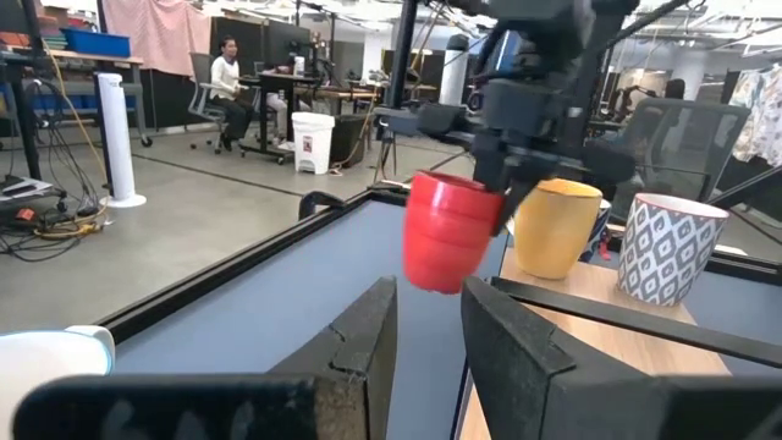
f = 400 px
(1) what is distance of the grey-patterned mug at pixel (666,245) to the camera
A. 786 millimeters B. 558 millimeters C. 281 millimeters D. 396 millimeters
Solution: D
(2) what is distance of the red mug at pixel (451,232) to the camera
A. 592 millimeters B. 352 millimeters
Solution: B
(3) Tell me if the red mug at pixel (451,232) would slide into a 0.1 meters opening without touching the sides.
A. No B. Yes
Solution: B
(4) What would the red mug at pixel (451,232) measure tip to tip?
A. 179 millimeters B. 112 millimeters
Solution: B
